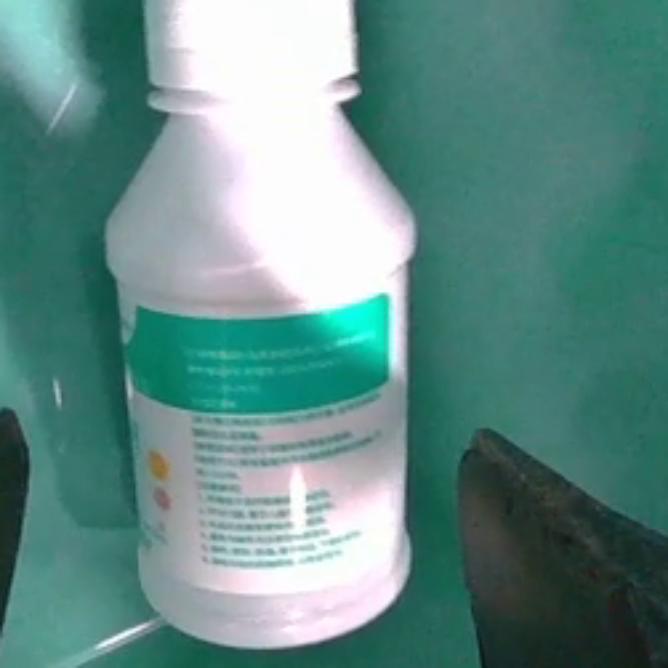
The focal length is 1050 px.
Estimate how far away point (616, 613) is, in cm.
8.6
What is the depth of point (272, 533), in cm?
15.2
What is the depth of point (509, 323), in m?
0.151
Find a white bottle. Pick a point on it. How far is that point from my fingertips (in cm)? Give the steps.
Where the fingertips would meet: at (234, 454), depth ≈ 14.9 cm
White bottle: at (256, 232), depth ≈ 14.2 cm
Forward = object depth - fingertip depth = 14.2 - 14.9 = -0.7 cm
Right of the fingertips ≈ 0.3 cm
Down from the fingertips ≈ -3.1 cm
Total distance = sqrt(forward^2 + right^2 + down^2) = sqrt((-0.7)^2 + 0.3^2 + (-3.1)^2) = 3.2 cm
